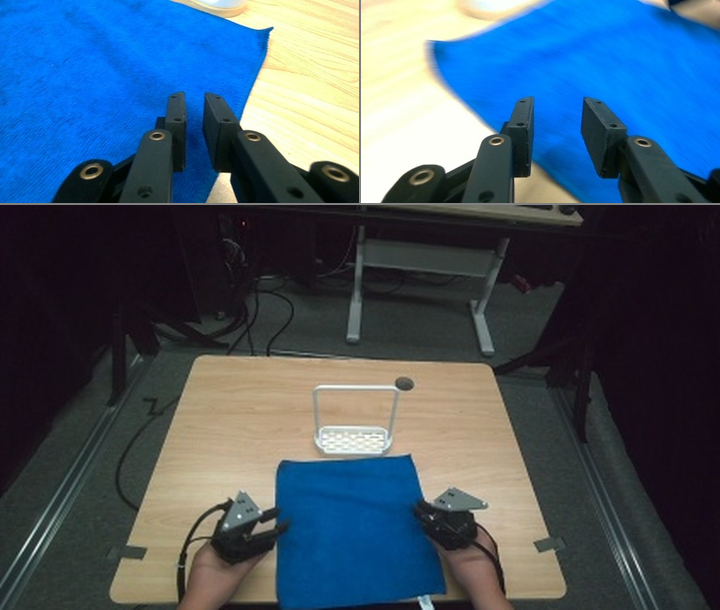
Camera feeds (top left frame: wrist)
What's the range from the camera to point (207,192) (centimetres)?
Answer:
It's about 9.2 centimeters away.
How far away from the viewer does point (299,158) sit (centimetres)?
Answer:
12.0 centimeters or so.
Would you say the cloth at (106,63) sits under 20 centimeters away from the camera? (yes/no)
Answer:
Yes
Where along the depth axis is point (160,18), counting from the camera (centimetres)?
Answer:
Roughly 18.9 centimeters from the viewpoint.
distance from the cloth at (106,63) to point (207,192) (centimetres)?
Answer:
Just about 12.1 centimeters.
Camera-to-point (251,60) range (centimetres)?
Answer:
Approximately 16.3 centimeters.
